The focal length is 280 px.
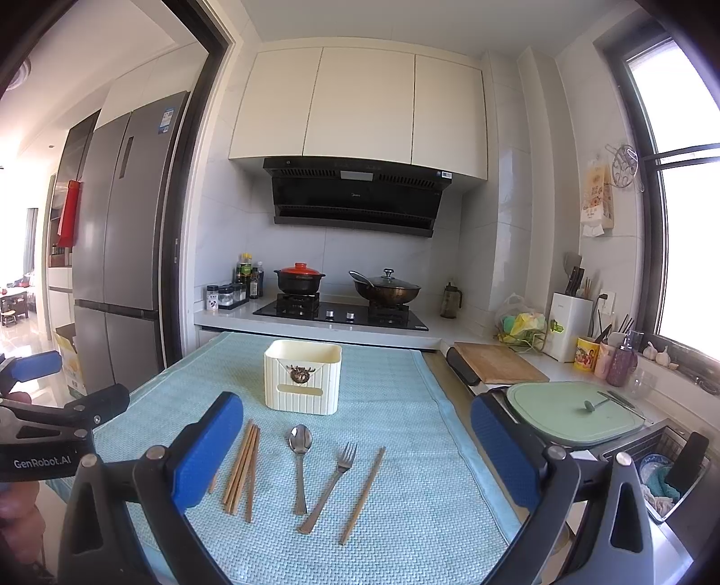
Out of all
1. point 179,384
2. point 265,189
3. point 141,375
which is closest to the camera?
point 179,384

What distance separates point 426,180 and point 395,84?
1.795ft

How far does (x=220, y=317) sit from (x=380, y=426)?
0.807 meters

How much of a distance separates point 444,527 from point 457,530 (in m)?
0.020

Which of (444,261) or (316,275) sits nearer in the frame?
(316,275)

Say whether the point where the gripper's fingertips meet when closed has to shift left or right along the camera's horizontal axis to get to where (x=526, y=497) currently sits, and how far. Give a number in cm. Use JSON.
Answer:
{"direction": "right", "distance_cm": 5.4}

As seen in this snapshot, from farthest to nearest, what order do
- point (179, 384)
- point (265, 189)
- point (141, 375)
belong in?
point (265, 189)
point (141, 375)
point (179, 384)

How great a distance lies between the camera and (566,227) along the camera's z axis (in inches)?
33.64

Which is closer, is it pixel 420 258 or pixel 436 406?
pixel 436 406

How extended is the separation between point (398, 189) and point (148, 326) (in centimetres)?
136.2

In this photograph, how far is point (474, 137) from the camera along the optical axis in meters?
1.060

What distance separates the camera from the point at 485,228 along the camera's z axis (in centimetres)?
115.8

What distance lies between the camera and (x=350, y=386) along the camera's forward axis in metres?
0.711

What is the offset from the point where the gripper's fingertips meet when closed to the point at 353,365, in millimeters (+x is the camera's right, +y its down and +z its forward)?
(-6, 132, 724)

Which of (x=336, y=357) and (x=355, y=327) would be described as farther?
(x=355, y=327)

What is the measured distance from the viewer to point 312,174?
1.231 m

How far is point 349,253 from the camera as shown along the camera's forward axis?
5.081 ft

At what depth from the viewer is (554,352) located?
843 millimetres

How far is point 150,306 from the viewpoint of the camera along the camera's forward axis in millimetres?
967

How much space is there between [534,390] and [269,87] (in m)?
1.667

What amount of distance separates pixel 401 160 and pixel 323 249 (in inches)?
26.63

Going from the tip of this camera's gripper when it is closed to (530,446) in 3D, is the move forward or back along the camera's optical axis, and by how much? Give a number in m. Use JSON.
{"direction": "back", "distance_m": 0.056}

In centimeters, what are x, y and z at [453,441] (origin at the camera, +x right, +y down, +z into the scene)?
(19.9, 26.3, 49.3)

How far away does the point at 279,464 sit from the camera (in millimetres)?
390

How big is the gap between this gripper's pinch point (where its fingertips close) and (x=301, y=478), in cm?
33.5

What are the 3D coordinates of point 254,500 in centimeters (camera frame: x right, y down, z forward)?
(-14.2, 26.6, 30.4)

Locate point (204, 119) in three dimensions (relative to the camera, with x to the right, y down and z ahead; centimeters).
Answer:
(-62.1, -78.7, 80.5)
